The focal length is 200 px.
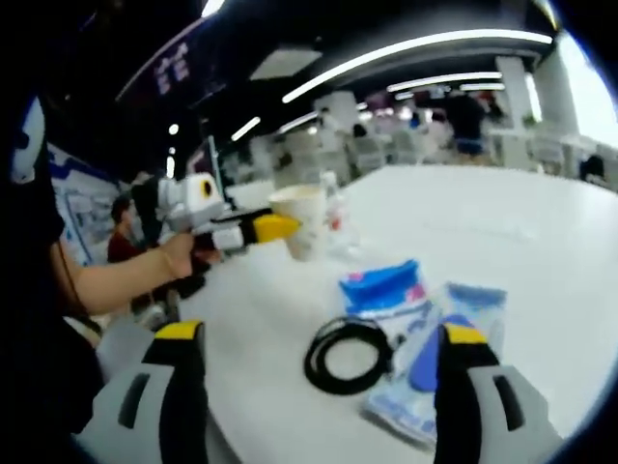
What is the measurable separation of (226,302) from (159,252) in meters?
0.24

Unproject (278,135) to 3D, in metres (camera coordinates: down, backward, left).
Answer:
(-2.445, -4.561, 0.975)

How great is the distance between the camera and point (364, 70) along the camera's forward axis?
10.749ft

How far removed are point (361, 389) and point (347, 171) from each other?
3412 millimetres

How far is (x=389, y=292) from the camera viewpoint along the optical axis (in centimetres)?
29.2

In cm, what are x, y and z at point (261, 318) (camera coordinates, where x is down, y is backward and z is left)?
(15.1, -34.2, 10.4)

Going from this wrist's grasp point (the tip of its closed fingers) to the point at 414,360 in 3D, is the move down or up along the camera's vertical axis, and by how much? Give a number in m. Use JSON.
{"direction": "down", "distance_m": 0.088}

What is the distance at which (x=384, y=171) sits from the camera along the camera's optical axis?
1.02 meters

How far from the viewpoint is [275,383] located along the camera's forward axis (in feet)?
0.71

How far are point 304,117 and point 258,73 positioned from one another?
196.5 centimetres

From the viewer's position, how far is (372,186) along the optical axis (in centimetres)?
84.0

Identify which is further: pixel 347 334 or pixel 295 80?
pixel 295 80

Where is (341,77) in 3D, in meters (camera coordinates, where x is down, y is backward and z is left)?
(-3.539, -3.599, -0.516)

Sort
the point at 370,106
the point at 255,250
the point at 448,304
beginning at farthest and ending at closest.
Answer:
the point at 370,106
the point at 255,250
the point at 448,304

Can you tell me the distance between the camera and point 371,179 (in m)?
0.95

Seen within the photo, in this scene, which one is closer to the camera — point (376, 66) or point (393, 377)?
point (393, 377)

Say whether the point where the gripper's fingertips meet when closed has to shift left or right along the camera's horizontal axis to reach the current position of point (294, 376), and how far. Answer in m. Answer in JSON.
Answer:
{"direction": "left", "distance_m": 0.043}

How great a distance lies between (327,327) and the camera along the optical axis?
285 mm

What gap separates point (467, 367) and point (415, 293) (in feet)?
0.80

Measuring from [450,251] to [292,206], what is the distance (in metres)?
0.32

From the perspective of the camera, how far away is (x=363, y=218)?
58.3 centimetres

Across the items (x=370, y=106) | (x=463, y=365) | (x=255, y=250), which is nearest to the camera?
(x=463, y=365)

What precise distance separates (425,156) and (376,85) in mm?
2536

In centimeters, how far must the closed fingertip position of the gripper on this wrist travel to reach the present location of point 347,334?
15.3

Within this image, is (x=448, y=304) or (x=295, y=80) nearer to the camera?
(x=448, y=304)

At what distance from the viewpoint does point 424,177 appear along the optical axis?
0.76 m

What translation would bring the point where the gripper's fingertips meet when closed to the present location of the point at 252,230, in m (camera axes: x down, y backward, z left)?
(-0.061, -0.083, 0.081)
